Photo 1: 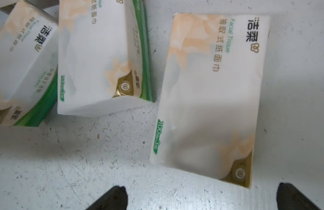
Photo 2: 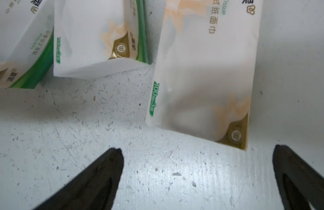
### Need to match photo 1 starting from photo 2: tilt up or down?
Up.

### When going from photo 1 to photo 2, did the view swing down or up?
Down.

